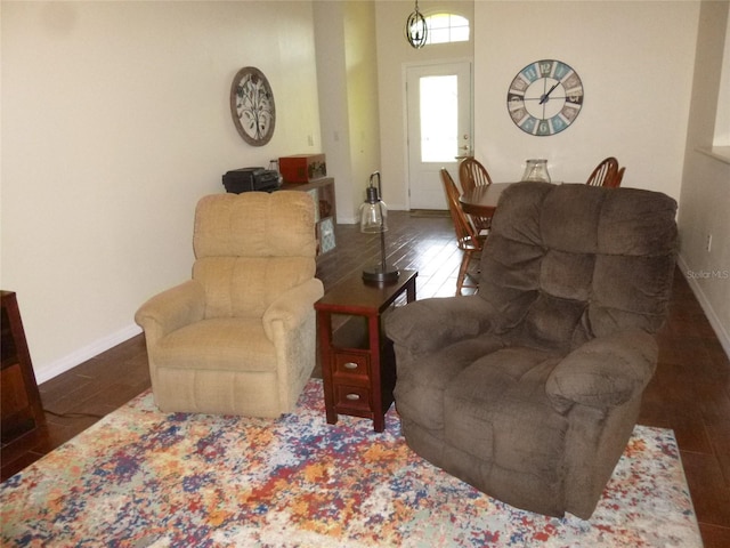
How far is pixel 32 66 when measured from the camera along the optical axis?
288cm

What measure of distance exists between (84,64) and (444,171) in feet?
7.81

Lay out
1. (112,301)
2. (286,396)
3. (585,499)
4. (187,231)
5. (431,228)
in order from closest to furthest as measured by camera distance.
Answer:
(585,499) < (286,396) < (112,301) < (187,231) < (431,228)

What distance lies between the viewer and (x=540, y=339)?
2.28m

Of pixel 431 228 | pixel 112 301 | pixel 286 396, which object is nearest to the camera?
pixel 286 396

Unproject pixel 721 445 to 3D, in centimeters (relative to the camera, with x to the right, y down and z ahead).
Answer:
(144, 69, 220)

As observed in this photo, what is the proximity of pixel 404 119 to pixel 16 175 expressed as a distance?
551 centimetres

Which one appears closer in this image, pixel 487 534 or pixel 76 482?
pixel 487 534

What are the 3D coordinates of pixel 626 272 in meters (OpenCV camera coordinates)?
(0.99, -0.01, 2.05)

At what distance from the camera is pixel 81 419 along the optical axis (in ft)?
8.72

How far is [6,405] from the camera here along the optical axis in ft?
8.02

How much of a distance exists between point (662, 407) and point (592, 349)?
1024mm

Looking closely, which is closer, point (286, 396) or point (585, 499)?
point (585, 499)

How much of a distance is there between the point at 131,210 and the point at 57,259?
2.16 ft

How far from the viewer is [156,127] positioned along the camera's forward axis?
3.80 metres

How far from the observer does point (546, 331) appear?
226cm

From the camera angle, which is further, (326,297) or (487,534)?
(326,297)

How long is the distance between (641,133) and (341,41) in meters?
3.46

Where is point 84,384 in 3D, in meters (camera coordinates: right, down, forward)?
(-1.55, 0.61, 3.03)

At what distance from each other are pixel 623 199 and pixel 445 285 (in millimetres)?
2279

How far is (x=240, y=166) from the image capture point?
4.85m

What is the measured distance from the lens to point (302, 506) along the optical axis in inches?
77.7

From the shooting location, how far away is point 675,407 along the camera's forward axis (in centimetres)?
251
